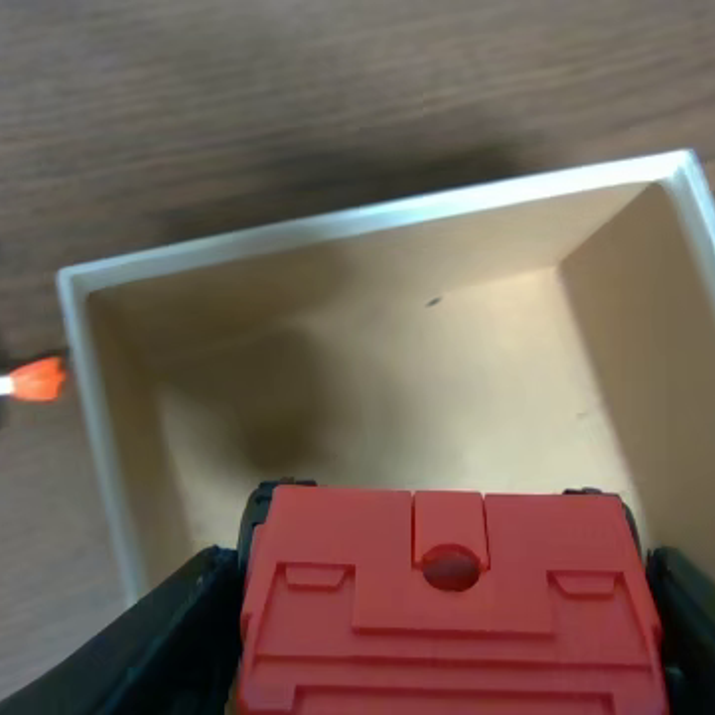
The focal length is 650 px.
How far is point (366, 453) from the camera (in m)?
0.259
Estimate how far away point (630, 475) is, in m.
0.277
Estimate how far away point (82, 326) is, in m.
0.158
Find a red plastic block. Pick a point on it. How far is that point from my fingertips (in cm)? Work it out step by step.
Where the fingertips would meet: at (421, 587), depth ≈ 9.5 cm
Red plastic block: at (372, 642), depth ≈ 7.1 cm
Forward = object depth − fingertip depth = 7.1 − 9.5 = -2.4 cm
Right of the fingertips ≈ -0.5 cm
Down from the fingertips ≈ -0.2 cm
Straight-line distance = √(forward² + right² + down²) = √((-2.4)² + (-0.5)² + (-0.2)²) = 2.5 cm
